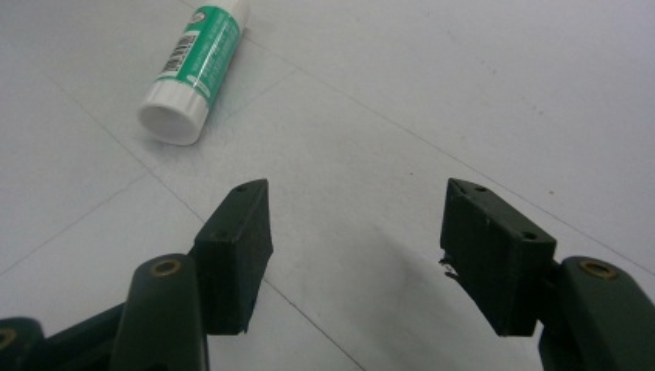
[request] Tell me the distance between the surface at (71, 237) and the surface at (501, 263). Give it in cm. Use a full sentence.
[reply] The real-world distance between the surface at (71, 237) and the surface at (501, 263) is approximately 14.4cm.
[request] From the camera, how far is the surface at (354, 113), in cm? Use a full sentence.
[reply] Relative to the camera, the surface at (354, 113) sits at a depth of 16.5cm.
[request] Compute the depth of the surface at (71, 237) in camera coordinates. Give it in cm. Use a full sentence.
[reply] Along the camera's viewing axis, the surface at (71, 237) is 12.5cm out.
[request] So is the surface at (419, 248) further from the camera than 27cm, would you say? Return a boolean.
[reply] False
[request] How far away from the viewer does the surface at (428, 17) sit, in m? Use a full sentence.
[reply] The z-distance from the camera to the surface at (428, 17) is 0.214m.
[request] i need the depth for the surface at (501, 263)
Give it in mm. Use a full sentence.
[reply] The surface at (501, 263) is at a depth of 72mm.
